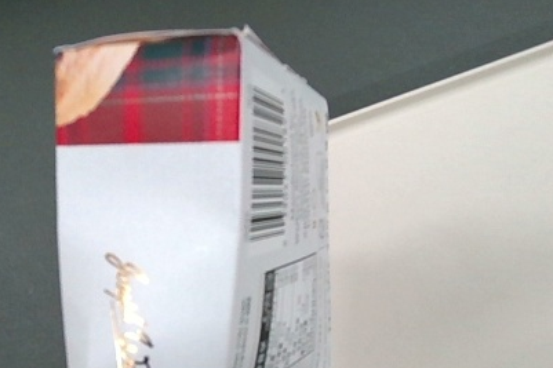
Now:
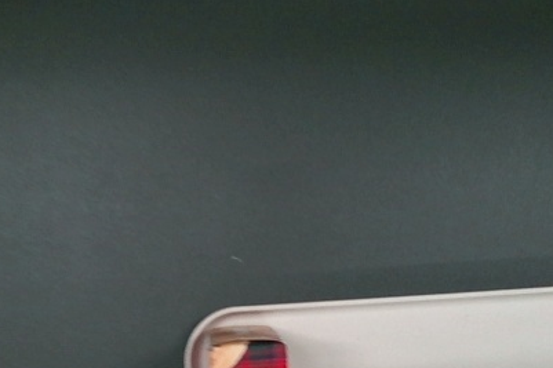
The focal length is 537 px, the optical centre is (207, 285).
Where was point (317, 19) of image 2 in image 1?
out of view
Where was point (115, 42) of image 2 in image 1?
[7, 1]
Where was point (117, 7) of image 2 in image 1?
out of view
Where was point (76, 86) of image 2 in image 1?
out of view
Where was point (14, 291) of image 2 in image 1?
out of view
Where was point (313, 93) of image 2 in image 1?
out of view
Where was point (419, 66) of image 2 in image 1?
out of view
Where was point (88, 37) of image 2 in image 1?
out of view
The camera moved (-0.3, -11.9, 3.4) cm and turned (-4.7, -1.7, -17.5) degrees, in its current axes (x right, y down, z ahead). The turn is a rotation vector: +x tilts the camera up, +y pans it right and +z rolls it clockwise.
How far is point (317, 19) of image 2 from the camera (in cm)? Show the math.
Match in image 1: out of view, so can't triangulate
Depth by eye ~ 33.6 cm
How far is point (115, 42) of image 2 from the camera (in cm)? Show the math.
Match in image 1: (7, 1)
Lens distortion: small
Corrected for the turn = (7, 1) rotated by (4.7, 1.7, 17.5) degrees = (120, -103)
Parallax in y = -103 - 42 = -145 px
Pixels from centre = -103 - 285 = -388 px
Depth = (focal length * move down - pixels from centre * move ahead) / parallax = (537 * (-11.9) - (-388) * 3.4) / (-145) = (-6390.3 - (-1319.2)) / (-145) = -5071.1 / (-145) = 35.0 cm
